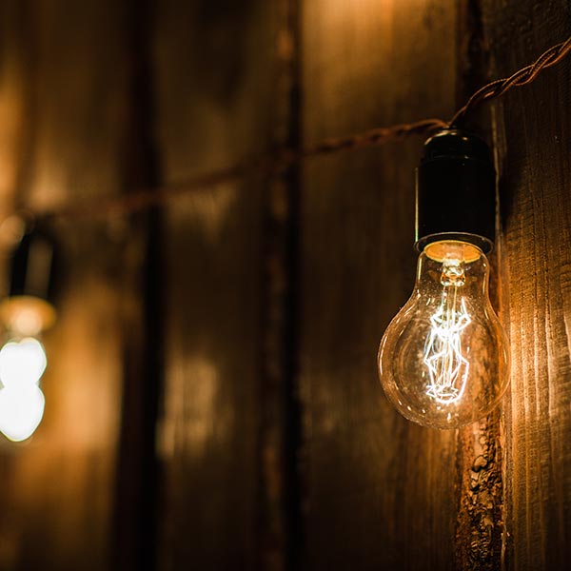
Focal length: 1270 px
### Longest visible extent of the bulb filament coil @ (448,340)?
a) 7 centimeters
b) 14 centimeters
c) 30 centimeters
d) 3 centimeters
a)

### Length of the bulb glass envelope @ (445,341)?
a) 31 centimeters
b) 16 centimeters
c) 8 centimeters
c)

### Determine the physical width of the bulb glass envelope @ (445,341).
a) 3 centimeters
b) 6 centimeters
b)

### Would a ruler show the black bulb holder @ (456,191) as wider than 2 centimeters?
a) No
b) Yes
b)

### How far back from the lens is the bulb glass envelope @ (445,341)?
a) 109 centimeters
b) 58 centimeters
b)

